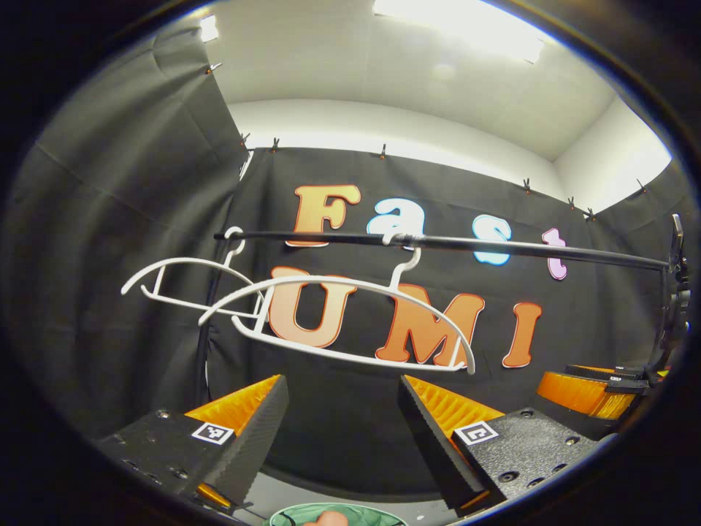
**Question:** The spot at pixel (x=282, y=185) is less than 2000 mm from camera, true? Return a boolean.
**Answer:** true

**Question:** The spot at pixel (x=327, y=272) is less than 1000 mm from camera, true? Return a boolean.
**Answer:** true

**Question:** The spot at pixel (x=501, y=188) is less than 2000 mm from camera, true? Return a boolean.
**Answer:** true

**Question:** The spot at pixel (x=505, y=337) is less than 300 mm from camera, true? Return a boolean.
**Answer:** false

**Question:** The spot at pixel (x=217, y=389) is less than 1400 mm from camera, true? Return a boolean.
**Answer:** true

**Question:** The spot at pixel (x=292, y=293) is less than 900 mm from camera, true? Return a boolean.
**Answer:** true

